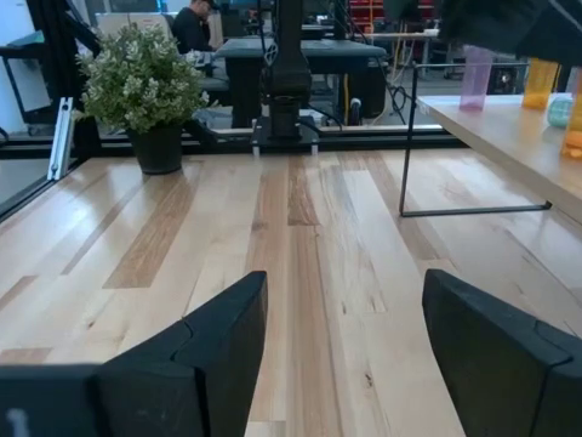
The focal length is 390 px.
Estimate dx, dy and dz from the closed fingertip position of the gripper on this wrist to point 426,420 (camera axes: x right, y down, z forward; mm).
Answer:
(71, 111, 137)

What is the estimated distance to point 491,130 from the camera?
0.309 meters

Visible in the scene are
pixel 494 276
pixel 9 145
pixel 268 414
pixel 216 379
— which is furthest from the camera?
pixel 9 145

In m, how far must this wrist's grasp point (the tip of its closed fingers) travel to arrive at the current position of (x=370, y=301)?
0.256

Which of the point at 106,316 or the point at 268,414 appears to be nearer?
the point at 268,414

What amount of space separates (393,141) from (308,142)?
168mm

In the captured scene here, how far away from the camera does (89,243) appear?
46.1cm

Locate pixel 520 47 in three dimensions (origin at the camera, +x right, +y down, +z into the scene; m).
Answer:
(0.134, -0.099, 0.221)

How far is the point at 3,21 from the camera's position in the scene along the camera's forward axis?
3.737 metres

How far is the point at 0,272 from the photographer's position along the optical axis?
0.414 meters

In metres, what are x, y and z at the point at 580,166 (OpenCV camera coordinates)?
(0.178, -0.032, 0.230)

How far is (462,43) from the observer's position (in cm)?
23.3

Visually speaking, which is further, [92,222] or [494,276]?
[92,222]

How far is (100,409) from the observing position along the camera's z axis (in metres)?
0.037

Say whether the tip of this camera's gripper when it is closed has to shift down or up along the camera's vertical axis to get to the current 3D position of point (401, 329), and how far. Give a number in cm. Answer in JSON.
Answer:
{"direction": "down", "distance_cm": 7.3}

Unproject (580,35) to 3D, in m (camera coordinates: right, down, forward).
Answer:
(0.156, -0.099, 0.202)

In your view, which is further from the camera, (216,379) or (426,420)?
(426,420)

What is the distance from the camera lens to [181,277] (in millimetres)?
396

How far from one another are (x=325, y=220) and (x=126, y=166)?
1.299 ft

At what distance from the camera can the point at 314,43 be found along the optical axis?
1.231 meters

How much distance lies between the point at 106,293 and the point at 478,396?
371mm

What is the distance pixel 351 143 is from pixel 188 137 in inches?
12.19

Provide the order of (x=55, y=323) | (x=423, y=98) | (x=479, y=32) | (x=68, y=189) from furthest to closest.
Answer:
(x=68, y=189) > (x=423, y=98) > (x=55, y=323) > (x=479, y=32)

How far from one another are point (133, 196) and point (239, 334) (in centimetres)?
54.9

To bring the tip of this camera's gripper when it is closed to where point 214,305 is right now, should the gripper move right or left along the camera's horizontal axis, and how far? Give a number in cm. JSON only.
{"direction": "left", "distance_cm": 3.2}

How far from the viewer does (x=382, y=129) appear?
2.660 feet
